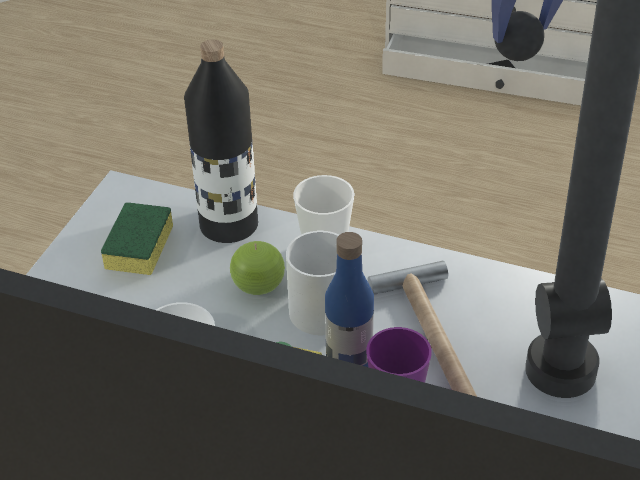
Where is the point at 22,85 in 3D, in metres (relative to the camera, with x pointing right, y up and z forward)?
(-0.944, 0.490, 3.546)

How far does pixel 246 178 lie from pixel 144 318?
2.839ft

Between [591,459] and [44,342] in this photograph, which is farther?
[44,342]

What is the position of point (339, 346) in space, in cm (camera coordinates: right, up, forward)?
(2.4, -13.2, 138.1)

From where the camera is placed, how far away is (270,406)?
71.9cm

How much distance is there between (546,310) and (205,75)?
536 mm

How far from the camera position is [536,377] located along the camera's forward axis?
1.41 metres

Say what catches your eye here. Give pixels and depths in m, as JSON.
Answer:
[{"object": "mug", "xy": [309, 288], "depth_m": 1.445}, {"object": "hammer", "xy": [426, 315], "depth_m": 1.491}]

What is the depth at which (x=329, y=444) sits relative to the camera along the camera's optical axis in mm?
723

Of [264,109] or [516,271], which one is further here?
[264,109]

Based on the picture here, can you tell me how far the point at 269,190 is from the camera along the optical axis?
10.304 feet

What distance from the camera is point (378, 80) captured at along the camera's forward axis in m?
3.53

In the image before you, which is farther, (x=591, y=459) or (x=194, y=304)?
(x=194, y=304)

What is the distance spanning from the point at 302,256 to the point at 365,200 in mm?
1604

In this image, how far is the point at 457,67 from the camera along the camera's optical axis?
3434 mm

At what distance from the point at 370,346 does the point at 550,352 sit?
0.772 feet

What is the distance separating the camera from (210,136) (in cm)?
150.9

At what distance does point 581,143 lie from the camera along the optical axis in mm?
1194
